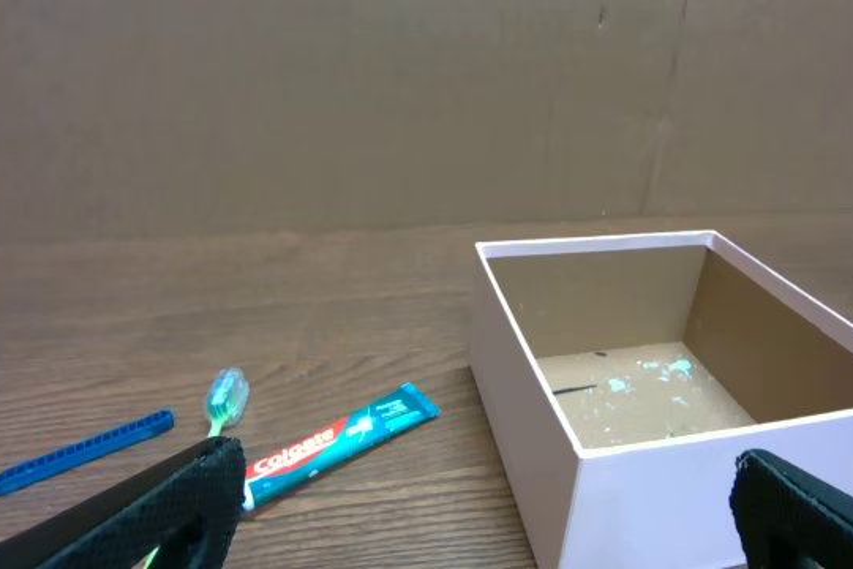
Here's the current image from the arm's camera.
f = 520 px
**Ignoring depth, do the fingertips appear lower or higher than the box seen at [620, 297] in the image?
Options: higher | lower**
lower

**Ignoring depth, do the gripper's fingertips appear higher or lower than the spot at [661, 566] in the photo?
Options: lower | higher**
higher

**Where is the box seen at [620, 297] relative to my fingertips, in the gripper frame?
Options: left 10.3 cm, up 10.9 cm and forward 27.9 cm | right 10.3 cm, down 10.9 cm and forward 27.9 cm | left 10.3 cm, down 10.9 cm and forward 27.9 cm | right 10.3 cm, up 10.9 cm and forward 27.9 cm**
right 10.3 cm, down 10.9 cm and forward 27.9 cm

